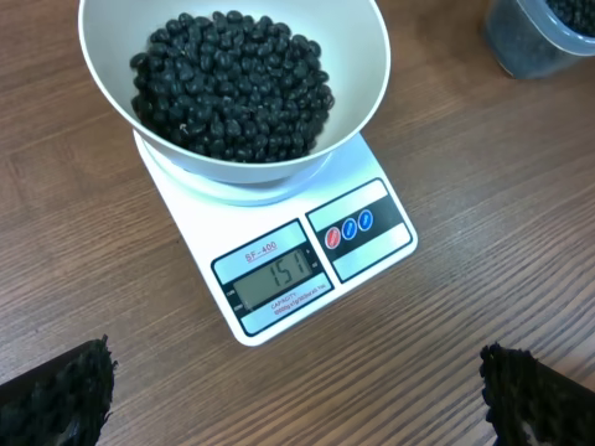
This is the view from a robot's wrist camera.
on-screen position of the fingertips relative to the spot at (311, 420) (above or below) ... above
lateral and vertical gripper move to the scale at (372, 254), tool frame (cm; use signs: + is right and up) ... [4.6, -7.5]
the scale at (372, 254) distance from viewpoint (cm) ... 29.0
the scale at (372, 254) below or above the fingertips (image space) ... above
